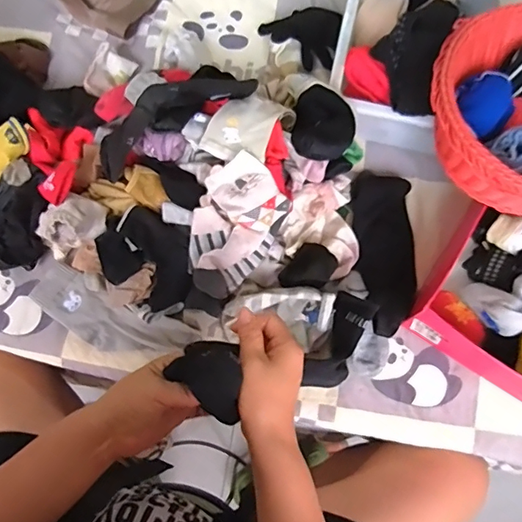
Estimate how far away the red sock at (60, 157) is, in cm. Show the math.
Opposite edges: (30, 109), (55, 205)
Actual span ~ 14.5 cm
Span in pixels = sqrt((55 - 30)**2 + (205 - 109)**2) = 99 px
Focal length ~ 460 px
Distance from the camera = focal length * actual span / span in pixels = 460 * 14.5 / 99 = 67.4 cm
